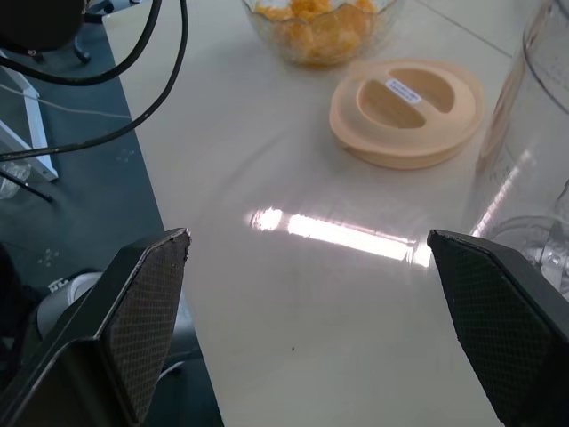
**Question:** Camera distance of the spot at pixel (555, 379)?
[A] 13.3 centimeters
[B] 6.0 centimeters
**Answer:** B

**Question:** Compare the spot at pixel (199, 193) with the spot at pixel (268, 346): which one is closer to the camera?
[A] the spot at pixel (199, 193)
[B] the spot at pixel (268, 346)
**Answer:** B

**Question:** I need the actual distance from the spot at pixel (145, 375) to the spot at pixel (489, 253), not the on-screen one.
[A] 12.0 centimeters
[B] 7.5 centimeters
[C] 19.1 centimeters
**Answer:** B

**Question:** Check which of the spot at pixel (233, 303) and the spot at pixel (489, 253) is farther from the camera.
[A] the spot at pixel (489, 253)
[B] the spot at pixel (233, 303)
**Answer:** B

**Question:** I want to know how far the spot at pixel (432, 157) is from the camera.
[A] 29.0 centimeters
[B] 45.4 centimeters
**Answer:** A

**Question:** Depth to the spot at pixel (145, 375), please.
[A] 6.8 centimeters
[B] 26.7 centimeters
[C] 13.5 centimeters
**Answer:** A

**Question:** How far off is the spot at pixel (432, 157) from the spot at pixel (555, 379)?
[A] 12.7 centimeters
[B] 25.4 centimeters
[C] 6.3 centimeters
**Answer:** B

